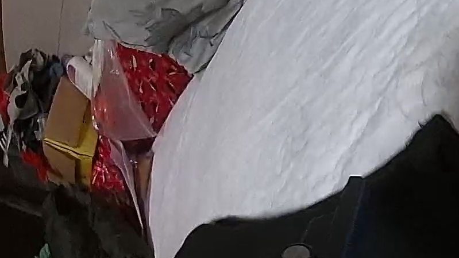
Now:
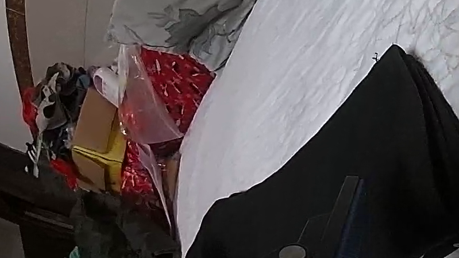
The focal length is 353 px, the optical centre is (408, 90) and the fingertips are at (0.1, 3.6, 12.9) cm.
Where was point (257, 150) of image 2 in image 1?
[248, 174]
